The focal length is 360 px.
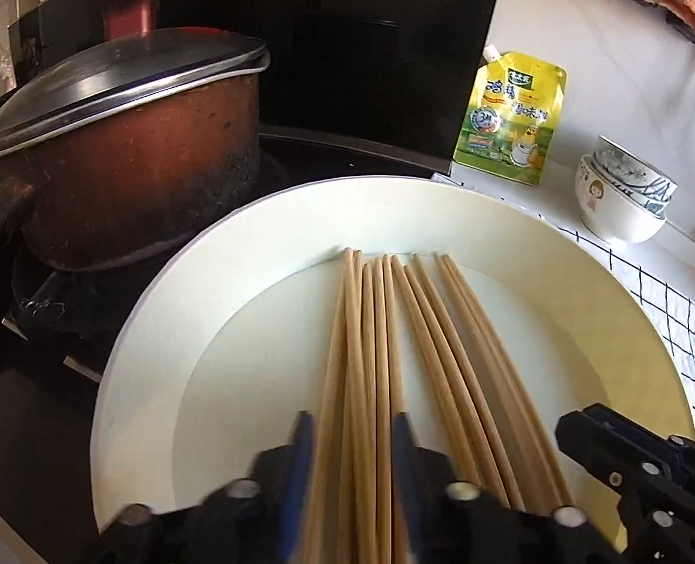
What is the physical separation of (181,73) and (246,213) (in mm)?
80

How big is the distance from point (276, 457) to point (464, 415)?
4.34 inches

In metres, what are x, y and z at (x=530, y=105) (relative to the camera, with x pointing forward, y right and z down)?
(0.377, 0.229, -0.234)

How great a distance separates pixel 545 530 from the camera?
0.058 m

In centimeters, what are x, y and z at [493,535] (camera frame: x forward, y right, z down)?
(5.5, 3.0, 5.0)

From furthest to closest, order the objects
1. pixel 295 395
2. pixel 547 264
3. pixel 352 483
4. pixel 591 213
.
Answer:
pixel 591 213, pixel 547 264, pixel 295 395, pixel 352 483

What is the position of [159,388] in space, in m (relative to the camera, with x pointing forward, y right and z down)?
(0.141, -0.085, 0.045)

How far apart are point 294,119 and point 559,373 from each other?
404 mm

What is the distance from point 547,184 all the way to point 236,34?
428 mm

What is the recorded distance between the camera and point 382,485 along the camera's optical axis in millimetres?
136

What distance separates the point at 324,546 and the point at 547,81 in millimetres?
513

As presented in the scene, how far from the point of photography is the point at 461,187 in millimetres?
218

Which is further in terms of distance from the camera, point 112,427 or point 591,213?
point 591,213

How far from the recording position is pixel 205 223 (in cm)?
18.2

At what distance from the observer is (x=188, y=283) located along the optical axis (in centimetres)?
15.7

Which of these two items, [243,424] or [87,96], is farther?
[243,424]

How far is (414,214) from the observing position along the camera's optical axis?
0.751ft

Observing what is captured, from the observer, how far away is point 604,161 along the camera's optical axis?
0.319 m

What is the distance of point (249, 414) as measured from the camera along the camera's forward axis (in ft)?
0.523

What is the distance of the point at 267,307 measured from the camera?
0.671ft

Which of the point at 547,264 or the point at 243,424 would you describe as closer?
the point at 243,424

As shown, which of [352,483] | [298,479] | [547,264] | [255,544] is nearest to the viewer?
[255,544]

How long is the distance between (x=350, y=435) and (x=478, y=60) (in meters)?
0.376
